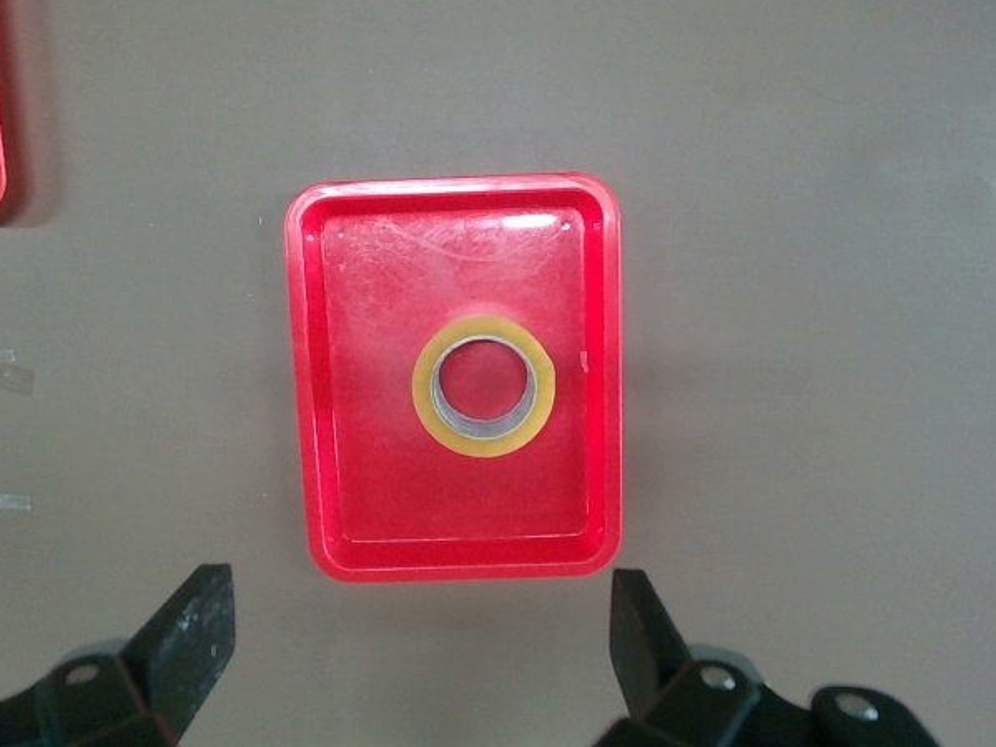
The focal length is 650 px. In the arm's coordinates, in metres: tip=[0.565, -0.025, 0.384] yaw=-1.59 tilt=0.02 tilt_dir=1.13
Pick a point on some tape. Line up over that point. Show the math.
Tape: at (486, 386)
Going straight down, the gripper lands at: (464, 371)
Offset right in the image ≈ 0.019 m
Offset up in the image ≈ -0.014 m
Image right, in the arm's axes = (cos(yaw), sin(yaw)) = (cos(-1.59), sin(-1.59)) = (-0.019, -1.000)
Image up, in the arm's axes = (-sin(yaw), cos(yaw)) = (1.000, -0.019)
Move = offset right × image right + offset up × image up = 0.019 × (-0.019, -1.000) + (-0.014) × (1.000, -0.019) = (-0.014, -0.019) m
Goal = tip + move = (0.565, -0.025) + (-0.014, -0.019) = (0.551, -0.044) m
Distance to move = √((-0.014)² + (-0.019)²) = 0.024 m
Lined up to begin with (within 0.02 m)? 0.024 ≥ 0.02, so no
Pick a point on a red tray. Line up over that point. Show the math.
Red tray: at (451, 223)
Going straight down, the gripper lands at: (464, 371)
Offset right in the image ≈ -0.007 m
Offset up in the image ≈ 0.125 m
Image right, in the arm's axes = (cos(yaw), sin(yaw)) = (cos(-1.59), sin(-1.59)) = (-0.019, -1.000)
Image up, in the arm's axes = (-sin(yaw), cos(yaw)) = (1.000, -0.019)
Move = offset right × image right + offset up × image up = -0.007 × (-0.019, -1.000) + 0.125 × (1.000, -0.019) = (0.125, 0.005) m
Goal = tip + move = (0.565, -0.025) + (0.125, 0.005) = (0.690, -0.020) m
Distance to move = √(0.125² + 0.005²) = 0.125 m
Lined up to begin with (within 0.02 m)? 0.125 ≥ 0.02, so no
